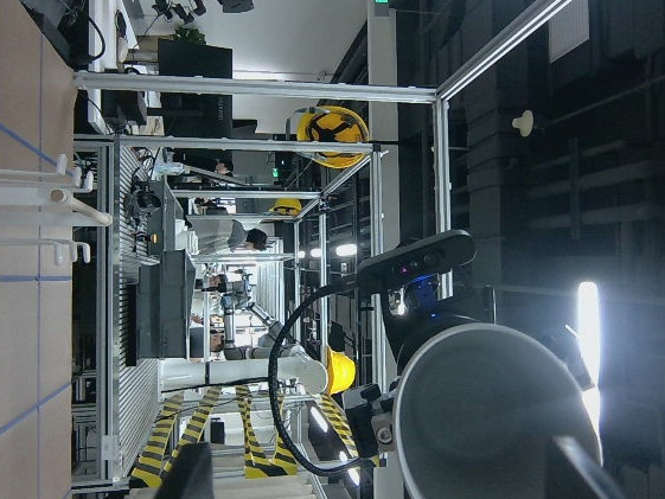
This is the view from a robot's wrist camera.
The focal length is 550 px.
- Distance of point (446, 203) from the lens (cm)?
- Roughly 138.0 cm
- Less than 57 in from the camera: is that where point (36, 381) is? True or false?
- True
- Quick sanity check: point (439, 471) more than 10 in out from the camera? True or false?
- False
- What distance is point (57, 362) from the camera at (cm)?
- Roughly 115.0 cm
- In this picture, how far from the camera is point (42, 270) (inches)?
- Roughly 41.8 in
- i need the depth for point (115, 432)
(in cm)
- Roughly 180.8 cm
